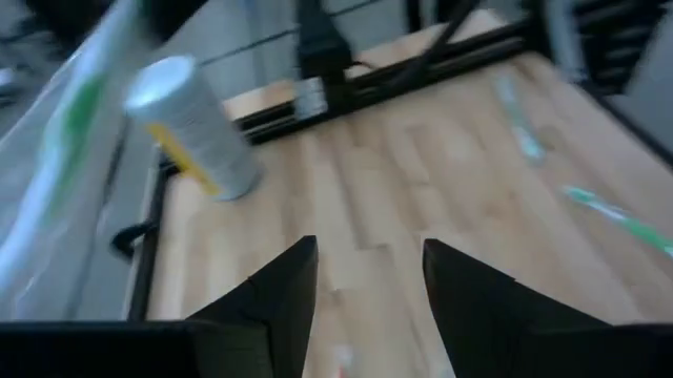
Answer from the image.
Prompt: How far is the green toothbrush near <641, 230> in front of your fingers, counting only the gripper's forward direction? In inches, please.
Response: Approximately 10.0 in.

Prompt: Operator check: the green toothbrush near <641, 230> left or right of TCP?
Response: Right.

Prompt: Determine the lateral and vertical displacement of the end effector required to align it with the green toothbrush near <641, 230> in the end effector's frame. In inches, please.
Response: 13.3 in to the right, then 4.6 in down.

